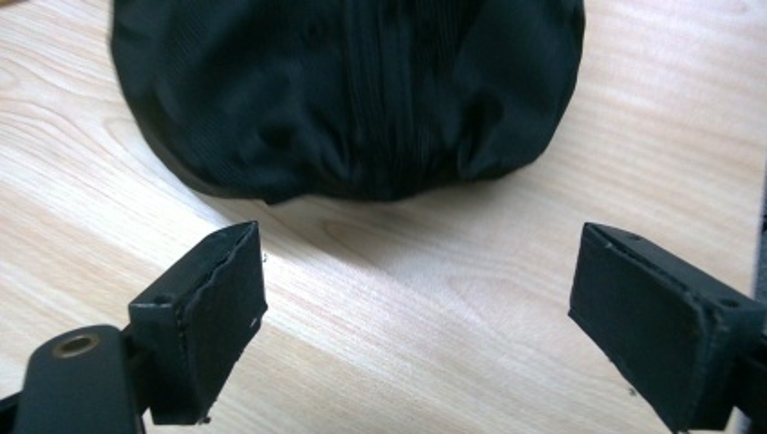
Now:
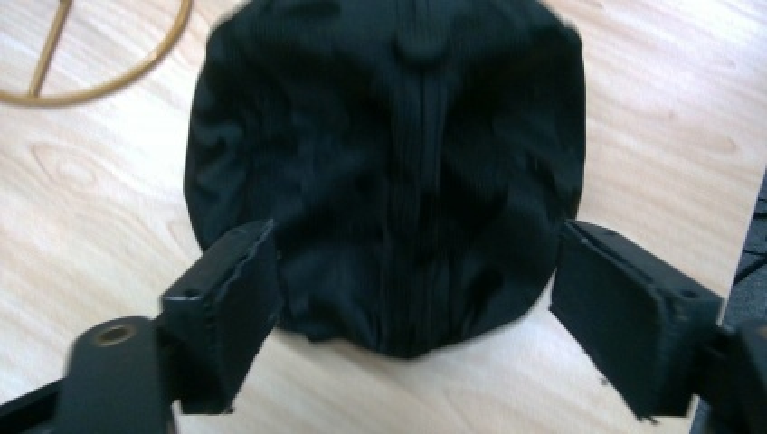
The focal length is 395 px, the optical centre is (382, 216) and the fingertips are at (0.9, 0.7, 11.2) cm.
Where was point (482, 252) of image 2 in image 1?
[474, 61]
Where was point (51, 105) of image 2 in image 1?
out of view
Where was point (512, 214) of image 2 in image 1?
[502, 8]
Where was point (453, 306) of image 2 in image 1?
[443, 121]
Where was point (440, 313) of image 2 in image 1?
[426, 120]
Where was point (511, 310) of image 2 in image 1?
[515, 144]
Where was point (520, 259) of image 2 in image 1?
[519, 79]
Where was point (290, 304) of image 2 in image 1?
[239, 150]
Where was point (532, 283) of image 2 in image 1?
[539, 114]
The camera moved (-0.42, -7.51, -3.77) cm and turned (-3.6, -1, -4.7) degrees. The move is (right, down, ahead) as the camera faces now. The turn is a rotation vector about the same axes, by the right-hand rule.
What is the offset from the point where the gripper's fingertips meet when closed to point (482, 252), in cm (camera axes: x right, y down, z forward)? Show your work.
Same point in image 1: (474, 61)
Lens distortion: small
With the camera's turn undone = (474, 61) rotated by (3.6, 1, 4.7) degrees = (498, 40)
Disparity in y = 40 - 252 = -212 px
Pixels from centre = 40 - 216 = -176 px
Depth = (focal length * move down - pixels from centre * move ahead) / disparity = (395 * (-7.51) - (-176) * (-3.77)) / (-212) = (-2966.45 - 663.52) / (-212) = -3629.97 / (-212) = 17.1 cm
Right of the camera = (x - centre x) * depth / focal length = (482 - 382) * 17.1 / 395 = 4.3 cm
Down from the camera = (y - centre y) * depth / focal length = (252 - 216) * 17.1 / 395 = 1.6 cm
Offset = (right, down, depth) - fingertips = (4.3, 1.6, 17.1) - (0.9, 0.7, 11.2) = (3.4, 0.9, 5.9) cm
Between the fingers? no
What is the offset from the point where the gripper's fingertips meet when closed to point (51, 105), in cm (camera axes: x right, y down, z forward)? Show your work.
Same point in image 1: out of view, so can't triangulate
Estimated depth ~ 24.8 cm
Right of the camera ~ -21.1 cm
Down from the camera ~ -7.1 cm
Offset = (right, down, depth) - fingertips = (-21.1, -7.1, 24.8) - (0.9, 0.7, 11.2) = (-22.0, -7.8, 13.6) cm
Between the fingers? no
